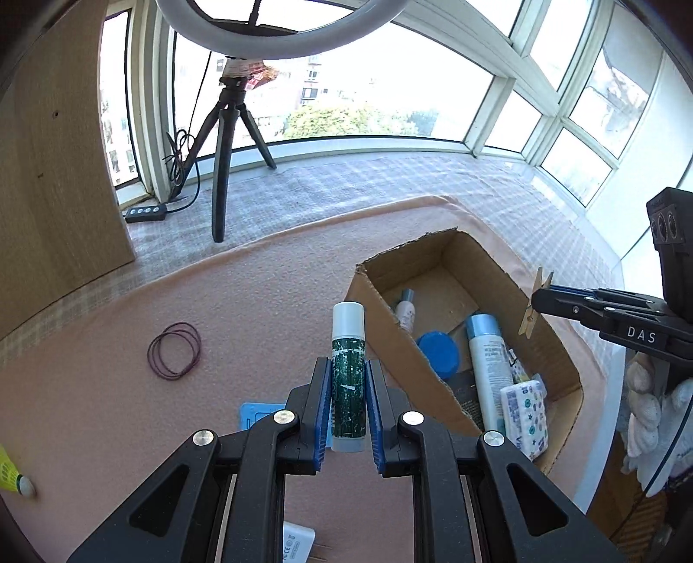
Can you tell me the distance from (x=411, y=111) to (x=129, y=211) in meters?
0.64

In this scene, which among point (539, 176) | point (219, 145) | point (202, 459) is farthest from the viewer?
point (539, 176)

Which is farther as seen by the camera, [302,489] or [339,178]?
[339,178]

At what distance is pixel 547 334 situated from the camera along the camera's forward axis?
244 mm

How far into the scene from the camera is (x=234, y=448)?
0.209 feet

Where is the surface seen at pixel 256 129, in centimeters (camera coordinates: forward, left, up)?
(29.9, 12.6, 22.8)

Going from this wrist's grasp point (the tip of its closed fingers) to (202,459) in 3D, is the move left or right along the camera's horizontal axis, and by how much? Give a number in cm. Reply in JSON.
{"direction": "left", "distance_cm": 3.8}

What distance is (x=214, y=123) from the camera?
0.24 metres

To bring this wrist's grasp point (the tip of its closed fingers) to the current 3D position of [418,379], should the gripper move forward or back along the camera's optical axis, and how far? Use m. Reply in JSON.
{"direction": "forward", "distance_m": 0.070}

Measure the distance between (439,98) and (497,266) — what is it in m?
0.56

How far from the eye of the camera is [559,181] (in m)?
1.04

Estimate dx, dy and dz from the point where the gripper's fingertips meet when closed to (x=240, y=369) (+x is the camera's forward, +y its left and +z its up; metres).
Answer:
(0.081, 0.093, -0.030)

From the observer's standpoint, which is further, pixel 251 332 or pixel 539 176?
pixel 539 176

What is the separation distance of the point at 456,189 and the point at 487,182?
195mm

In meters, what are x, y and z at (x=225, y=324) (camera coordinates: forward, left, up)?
(0.232, 0.115, -0.028)

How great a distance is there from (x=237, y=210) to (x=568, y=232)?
94.8 centimetres

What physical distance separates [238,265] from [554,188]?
1.46 m

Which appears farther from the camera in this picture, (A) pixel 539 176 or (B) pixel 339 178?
(A) pixel 539 176

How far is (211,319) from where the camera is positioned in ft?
0.76

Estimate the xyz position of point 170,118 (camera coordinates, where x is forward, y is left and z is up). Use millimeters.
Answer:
(236, 236, 236)

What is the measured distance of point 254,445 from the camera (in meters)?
0.06

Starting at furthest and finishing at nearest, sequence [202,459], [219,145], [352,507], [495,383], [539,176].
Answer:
[539,176] → [219,145] → [495,383] → [352,507] → [202,459]

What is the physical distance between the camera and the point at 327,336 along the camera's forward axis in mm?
249

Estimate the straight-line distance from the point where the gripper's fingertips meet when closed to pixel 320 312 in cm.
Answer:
13.6

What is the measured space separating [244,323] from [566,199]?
1.51 metres

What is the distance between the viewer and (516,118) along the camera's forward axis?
0.80m

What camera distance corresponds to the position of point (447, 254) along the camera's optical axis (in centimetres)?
32.4
